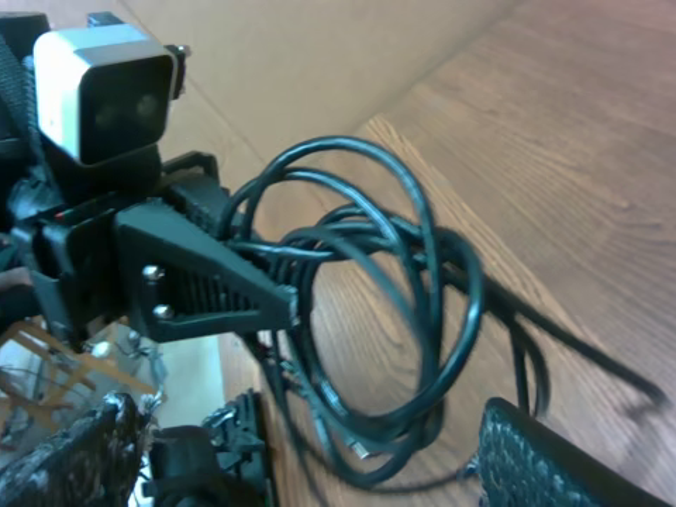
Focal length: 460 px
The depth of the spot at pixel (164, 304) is 20 centimeters.
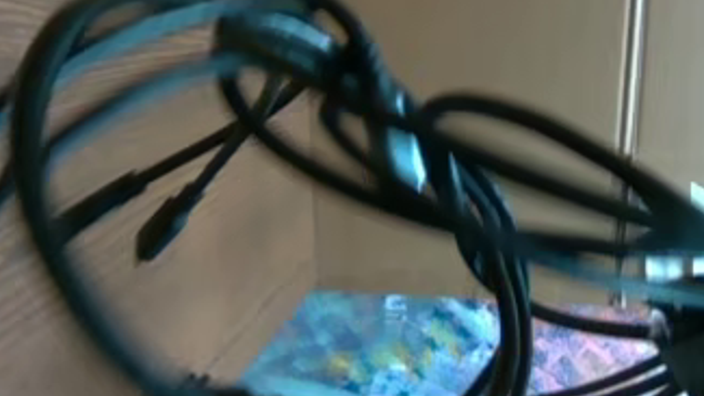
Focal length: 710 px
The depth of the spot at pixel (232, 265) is 77 centimeters.
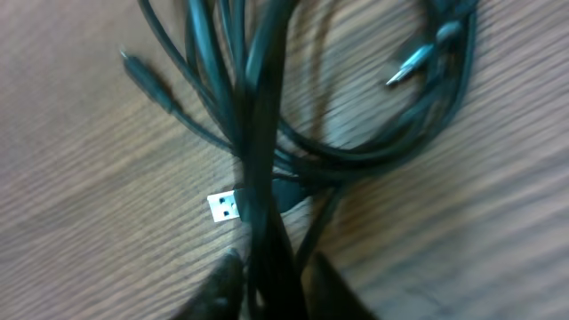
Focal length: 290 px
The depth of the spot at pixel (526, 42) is 12 centimeters.
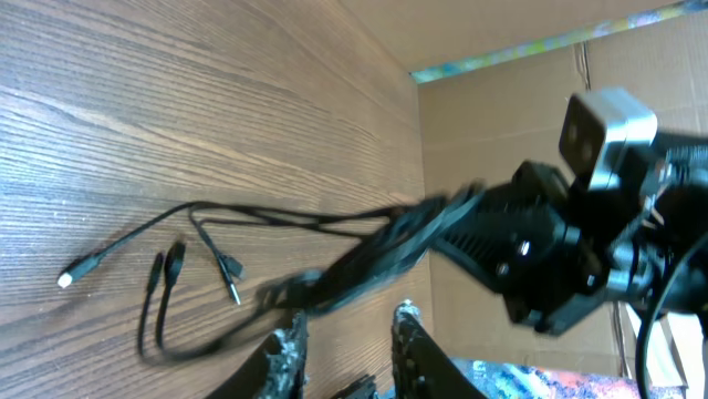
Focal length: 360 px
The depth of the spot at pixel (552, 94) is 94 centimeters.
